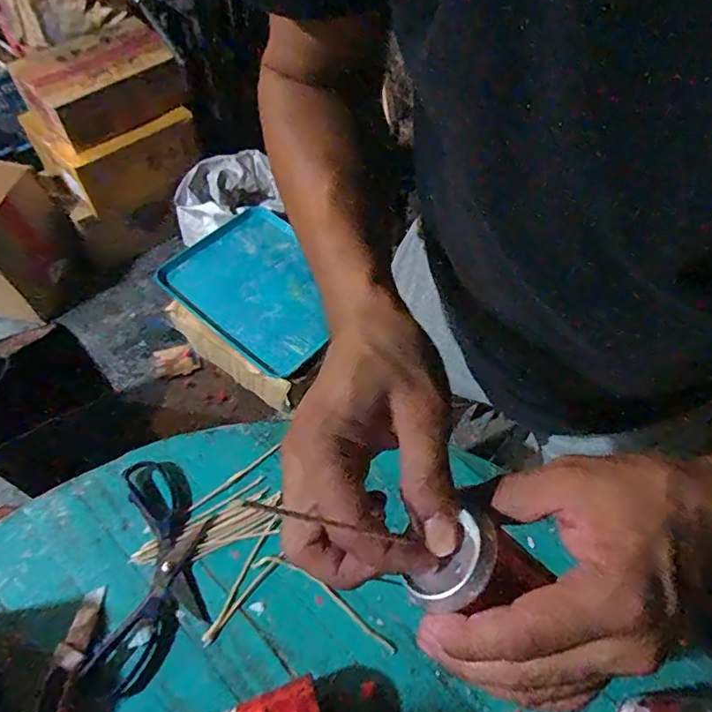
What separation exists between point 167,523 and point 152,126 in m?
1.299

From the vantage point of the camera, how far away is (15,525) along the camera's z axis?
0.541 meters

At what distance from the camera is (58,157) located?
138.7cm

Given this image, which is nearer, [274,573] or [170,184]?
[274,573]

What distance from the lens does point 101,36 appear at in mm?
1378

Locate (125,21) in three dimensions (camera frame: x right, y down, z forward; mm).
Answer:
(-594, -867, 1361)

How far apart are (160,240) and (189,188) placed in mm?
292

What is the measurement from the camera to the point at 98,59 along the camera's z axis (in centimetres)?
134.1

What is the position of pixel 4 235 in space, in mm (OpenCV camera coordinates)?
(-890, -309, 1359)

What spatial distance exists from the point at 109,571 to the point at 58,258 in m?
1.276

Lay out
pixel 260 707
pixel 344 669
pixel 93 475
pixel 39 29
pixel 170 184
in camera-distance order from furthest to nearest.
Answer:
pixel 170 184
pixel 39 29
pixel 93 475
pixel 344 669
pixel 260 707

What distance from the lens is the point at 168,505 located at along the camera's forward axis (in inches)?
21.26

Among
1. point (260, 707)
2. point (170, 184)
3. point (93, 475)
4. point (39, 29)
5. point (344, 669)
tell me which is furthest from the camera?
point (170, 184)

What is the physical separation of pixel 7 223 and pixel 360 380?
1.491 meters

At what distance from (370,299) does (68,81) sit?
54.25 inches

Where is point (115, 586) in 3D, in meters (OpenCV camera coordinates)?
(-0.224, 0.215, 0.502)

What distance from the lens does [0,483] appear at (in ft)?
4.359

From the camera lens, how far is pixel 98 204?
1453 mm

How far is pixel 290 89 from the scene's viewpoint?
37.3 cm

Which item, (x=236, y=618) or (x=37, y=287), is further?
(x=37, y=287)

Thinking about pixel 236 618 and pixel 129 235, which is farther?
pixel 129 235

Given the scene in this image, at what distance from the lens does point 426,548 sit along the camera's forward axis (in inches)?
9.25

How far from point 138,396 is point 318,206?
1.250 metres
